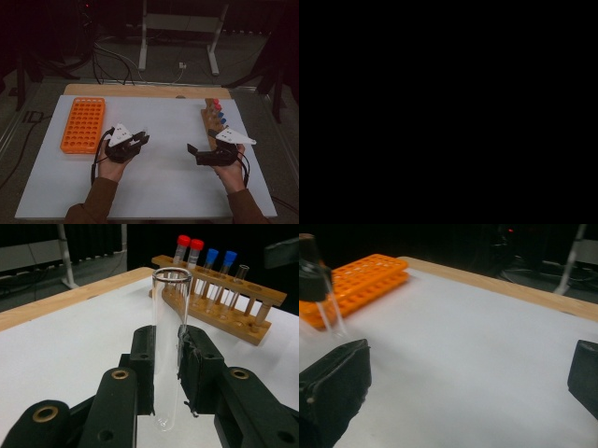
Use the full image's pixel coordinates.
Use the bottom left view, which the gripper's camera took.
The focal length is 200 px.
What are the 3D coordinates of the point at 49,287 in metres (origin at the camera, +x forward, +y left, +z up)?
(1.784, 0.888, 0.434)

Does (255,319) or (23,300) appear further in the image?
(23,300)

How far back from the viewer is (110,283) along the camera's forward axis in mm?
540

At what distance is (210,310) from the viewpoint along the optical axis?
1.296 feet

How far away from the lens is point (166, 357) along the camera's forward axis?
85 mm

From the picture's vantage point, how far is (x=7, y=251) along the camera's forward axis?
53.96 inches

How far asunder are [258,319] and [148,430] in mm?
258

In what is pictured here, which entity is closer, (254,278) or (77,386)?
(77,386)

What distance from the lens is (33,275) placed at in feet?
6.308

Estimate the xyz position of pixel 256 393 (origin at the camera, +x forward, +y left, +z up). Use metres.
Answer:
(0.061, -0.032, -0.017)

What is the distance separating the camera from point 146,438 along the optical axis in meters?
0.211

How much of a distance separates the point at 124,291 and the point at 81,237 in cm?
199.8

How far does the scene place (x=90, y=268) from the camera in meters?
2.162

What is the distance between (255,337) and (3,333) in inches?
16.21

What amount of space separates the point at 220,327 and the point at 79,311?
0.873 ft

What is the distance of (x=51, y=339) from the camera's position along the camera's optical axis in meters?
0.321

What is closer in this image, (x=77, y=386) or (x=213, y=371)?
(x=213, y=371)
